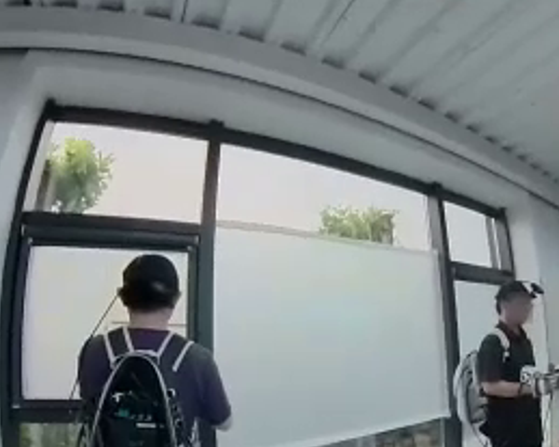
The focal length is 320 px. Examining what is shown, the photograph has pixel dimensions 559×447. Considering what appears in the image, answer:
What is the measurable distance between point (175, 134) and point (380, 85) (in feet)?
4.101

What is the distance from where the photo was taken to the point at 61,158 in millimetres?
1658

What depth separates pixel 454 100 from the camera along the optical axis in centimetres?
202.1

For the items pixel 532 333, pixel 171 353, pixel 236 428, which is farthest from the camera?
pixel 532 333

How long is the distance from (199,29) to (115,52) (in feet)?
1.398

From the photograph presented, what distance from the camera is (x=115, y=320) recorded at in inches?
56.45

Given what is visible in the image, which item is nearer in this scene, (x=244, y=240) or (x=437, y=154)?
(x=244, y=240)

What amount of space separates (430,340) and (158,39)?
237.7 cm

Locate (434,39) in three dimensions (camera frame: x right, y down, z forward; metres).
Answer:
(0.794, -1.050, 1.630)

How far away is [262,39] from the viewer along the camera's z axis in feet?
5.803

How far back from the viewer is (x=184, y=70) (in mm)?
1680

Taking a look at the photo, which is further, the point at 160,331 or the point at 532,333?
the point at 532,333

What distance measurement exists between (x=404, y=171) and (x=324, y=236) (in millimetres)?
877

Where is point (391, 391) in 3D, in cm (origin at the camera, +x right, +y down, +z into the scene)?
(68.6, 103.2, 174.0)

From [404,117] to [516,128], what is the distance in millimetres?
1021

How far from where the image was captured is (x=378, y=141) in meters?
2.027

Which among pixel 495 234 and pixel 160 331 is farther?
pixel 495 234

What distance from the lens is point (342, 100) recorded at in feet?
6.144

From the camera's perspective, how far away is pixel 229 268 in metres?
1.700

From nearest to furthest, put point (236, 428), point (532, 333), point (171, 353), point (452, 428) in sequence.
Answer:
point (171, 353), point (236, 428), point (452, 428), point (532, 333)

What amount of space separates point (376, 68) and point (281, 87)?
58.4cm

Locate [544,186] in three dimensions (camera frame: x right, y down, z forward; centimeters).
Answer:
(244.3, -48.7, 251.9)

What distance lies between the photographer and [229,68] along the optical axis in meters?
1.693
